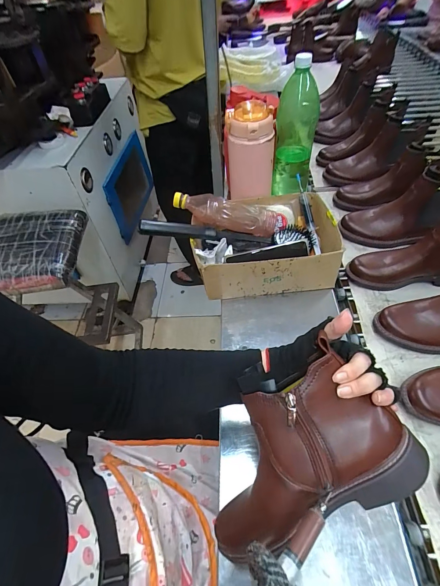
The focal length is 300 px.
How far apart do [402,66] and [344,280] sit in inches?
62.13

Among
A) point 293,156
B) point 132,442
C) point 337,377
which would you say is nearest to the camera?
point 337,377

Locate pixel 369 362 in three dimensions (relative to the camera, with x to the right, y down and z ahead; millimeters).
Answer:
(149, 70, 299)

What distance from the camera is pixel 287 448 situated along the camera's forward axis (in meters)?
0.31

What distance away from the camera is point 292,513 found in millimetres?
305

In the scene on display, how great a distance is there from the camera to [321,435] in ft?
0.98

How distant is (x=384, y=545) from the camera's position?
36.5cm

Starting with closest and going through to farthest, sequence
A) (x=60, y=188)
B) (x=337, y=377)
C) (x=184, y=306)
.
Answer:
(x=337, y=377) < (x=60, y=188) < (x=184, y=306)

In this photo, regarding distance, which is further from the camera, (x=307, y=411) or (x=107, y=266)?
(x=107, y=266)

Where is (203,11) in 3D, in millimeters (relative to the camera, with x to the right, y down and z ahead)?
(-30, -528, 559)

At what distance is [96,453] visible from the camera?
14.02 inches

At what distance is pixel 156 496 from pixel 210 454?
0.460ft

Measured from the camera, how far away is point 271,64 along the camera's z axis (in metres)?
1.40

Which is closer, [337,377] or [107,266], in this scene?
[337,377]

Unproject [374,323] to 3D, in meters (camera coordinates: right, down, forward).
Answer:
(0.300, 0.060, 0.581)

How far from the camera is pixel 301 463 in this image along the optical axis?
0.30 metres

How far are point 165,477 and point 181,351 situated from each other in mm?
194

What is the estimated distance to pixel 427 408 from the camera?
0.46 meters

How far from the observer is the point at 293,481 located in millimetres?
308

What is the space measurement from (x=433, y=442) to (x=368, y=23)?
2.66m

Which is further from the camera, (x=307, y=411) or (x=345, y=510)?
(x=345, y=510)

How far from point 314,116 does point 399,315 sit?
463 millimetres

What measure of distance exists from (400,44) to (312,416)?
7.013ft
